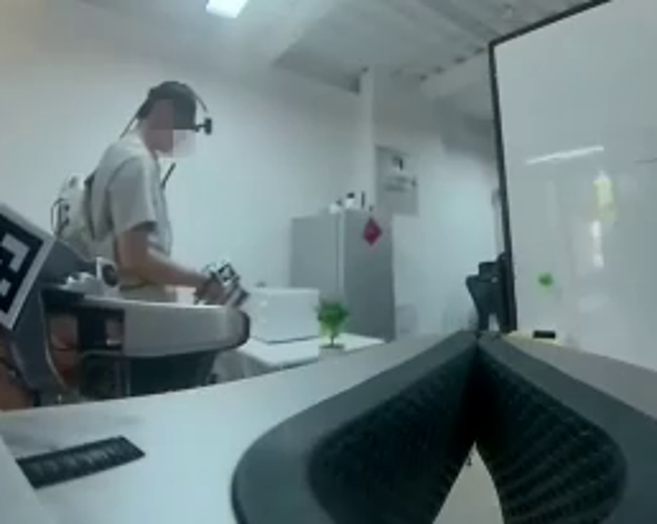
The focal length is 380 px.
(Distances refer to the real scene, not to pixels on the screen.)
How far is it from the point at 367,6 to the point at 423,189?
1943 millimetres

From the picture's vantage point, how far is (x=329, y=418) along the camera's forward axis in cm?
8.9

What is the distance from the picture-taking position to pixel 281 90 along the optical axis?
10.804ft

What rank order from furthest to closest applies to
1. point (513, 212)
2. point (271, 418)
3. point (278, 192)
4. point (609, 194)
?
point (278, 192)
point (513, 212)
point (609, 194)
point (271, 418)

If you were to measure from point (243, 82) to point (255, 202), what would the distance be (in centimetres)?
100.8

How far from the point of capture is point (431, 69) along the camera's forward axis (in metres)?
3.526

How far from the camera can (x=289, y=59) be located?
333.2 cm

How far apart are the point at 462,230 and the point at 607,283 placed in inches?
142.93

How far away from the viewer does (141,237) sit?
138.0 centimetres

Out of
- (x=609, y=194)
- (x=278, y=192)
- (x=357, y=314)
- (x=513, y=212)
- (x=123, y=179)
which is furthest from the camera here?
(x=278, y=192)

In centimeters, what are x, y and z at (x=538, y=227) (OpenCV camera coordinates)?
(47.8, -6.0, 80.7)

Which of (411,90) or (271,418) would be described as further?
(411,90)

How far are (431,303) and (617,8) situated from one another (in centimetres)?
346.2

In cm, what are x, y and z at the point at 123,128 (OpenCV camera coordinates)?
(-149.3, -83.4, 267.9)

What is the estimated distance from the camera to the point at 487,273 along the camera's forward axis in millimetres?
3654

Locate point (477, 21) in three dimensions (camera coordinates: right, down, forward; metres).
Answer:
(1.119, -1.943, 2.544)

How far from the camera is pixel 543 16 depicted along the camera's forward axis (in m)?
2.316

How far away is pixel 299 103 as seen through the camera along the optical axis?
337.7 centimetres

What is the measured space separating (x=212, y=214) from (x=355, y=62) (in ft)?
6.459

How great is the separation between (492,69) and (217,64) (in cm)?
275.0

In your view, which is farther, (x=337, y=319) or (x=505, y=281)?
(x=337, y=319)

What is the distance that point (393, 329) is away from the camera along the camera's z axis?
3085 millimetres

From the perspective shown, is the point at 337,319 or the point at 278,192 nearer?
the point at 337,319
